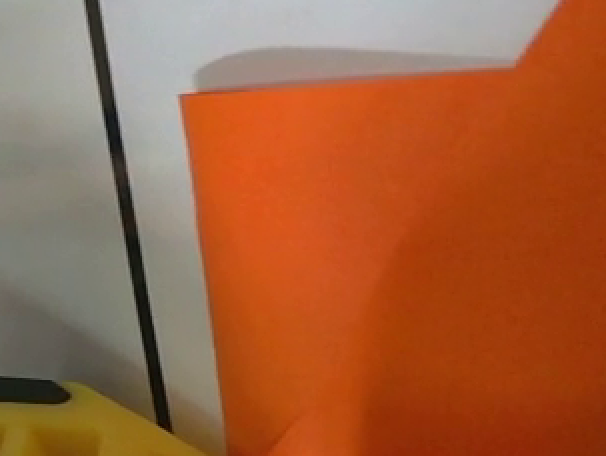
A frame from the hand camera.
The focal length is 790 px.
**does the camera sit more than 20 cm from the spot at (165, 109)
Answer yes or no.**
No.

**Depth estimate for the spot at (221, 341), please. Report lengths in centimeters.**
11.3 cm.

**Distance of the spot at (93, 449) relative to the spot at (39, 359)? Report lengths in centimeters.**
About 4.1 cm apart.

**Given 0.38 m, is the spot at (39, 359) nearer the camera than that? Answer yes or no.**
Yes.

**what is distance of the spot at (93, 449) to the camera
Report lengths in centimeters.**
The spot at (93, 449) sits about 11.6 cm away.

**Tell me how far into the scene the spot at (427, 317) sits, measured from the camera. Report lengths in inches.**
The spot at (427, 317) sits about 3.4 in away.

